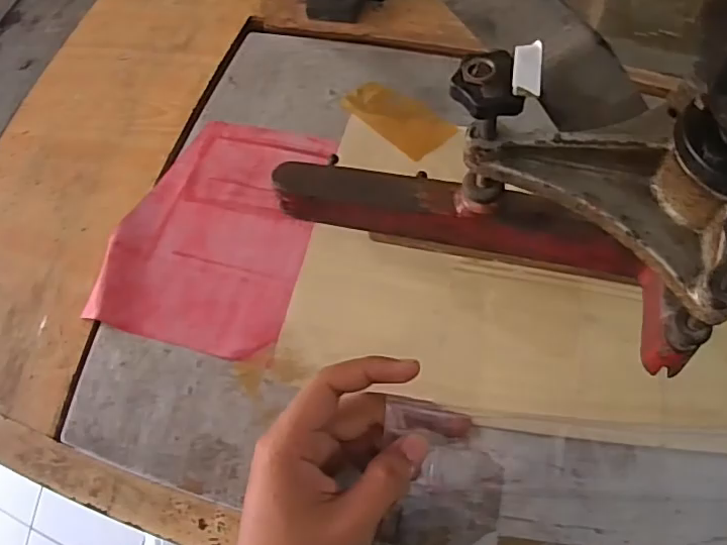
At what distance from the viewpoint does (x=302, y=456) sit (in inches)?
11.69

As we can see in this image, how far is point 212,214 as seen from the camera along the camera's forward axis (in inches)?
18.14

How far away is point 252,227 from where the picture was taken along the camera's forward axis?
0.453 metres

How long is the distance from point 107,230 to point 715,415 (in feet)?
1.515

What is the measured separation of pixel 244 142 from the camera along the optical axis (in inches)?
19.15

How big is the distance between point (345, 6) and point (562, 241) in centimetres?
33.0

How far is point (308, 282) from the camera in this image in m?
0.427

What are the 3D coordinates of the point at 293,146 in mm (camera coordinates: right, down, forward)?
(-57, -98, 483)

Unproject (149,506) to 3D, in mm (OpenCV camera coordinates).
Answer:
(-144, 150, 369)

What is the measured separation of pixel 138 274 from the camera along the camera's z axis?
1.445 feet

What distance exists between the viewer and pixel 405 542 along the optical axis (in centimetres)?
33.9

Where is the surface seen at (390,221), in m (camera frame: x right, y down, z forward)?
(0.016, -0.030, 0.364)

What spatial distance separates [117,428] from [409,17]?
421 millimetres

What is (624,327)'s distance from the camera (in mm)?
381

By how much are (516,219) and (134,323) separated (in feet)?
0.894

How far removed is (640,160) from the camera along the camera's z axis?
271 mm
